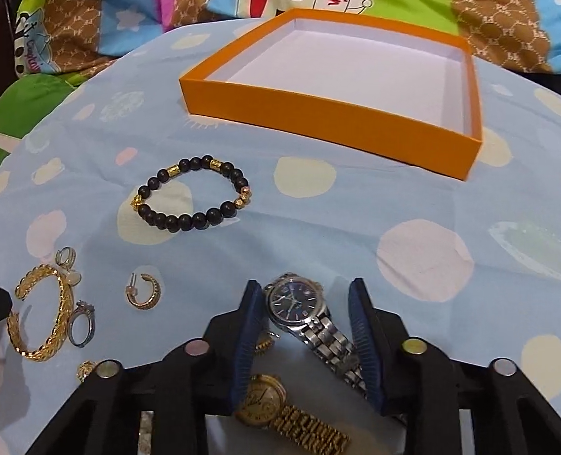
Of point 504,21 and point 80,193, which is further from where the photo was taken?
point 504,21

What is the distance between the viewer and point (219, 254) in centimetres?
14.8

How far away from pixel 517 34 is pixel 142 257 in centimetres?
48.1

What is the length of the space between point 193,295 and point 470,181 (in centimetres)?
16.8

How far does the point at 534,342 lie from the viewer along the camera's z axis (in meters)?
0.099

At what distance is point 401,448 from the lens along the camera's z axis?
0.288 ft

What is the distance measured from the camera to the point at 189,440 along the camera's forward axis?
49 millimetres

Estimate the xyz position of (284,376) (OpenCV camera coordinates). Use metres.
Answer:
(0.001, 0.059, 0.112)

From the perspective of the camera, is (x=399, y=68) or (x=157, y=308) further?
(x=399, y=68)

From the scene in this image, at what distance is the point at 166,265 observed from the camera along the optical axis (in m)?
0.148

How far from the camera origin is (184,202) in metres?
0.171

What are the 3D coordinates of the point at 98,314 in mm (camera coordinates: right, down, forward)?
(-95, 46, 135)

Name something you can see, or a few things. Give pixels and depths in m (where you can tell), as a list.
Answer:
- silver watch [299, 308]: 0.122 m
- gold watch [295, 420]: 0.096 m
- empty orange box [335, 120]: 0.172 m
- black bead bracelet [191, 193]

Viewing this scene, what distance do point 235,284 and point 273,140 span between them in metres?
0.099

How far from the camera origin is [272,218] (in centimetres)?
15.7

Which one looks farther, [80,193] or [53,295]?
[80,193]

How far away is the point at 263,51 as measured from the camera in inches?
11.01

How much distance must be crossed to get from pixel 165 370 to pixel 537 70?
1.596ft
